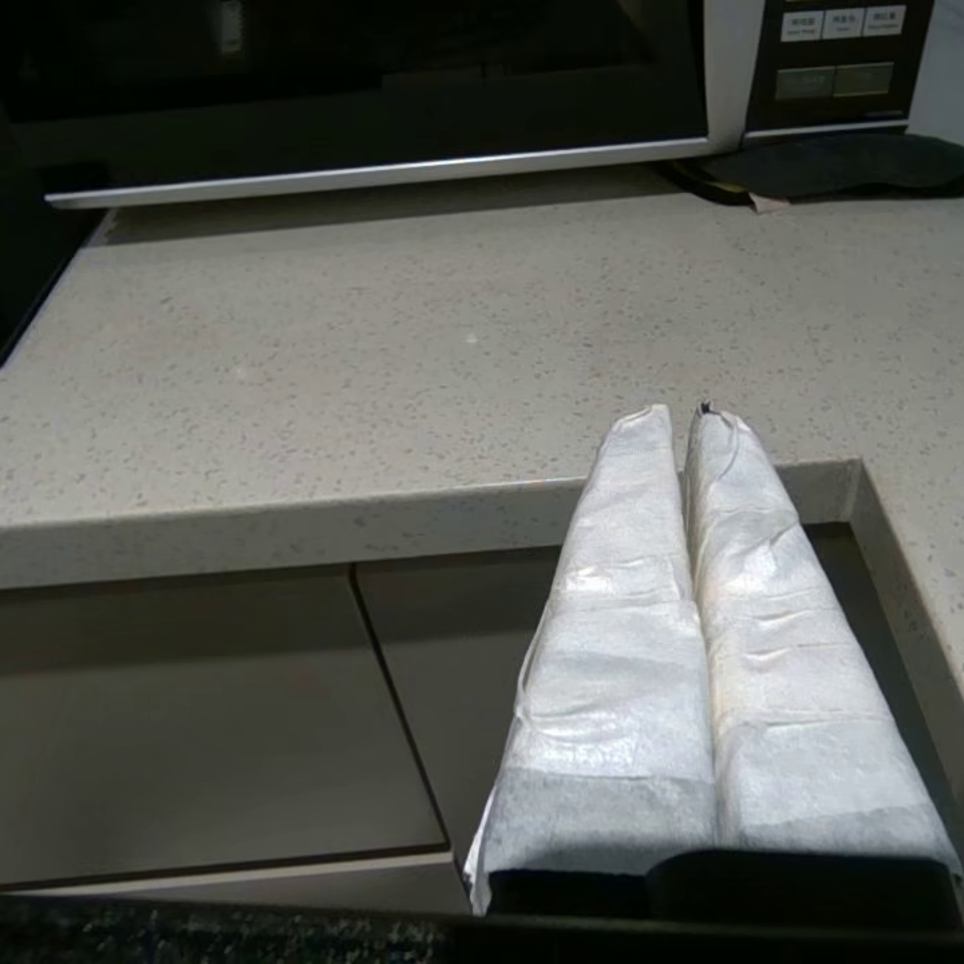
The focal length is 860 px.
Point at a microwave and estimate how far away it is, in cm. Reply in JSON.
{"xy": [180, 98], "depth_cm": 43.3}
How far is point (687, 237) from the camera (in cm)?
47.4
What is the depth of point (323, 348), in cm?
41.8
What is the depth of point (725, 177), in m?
0.488
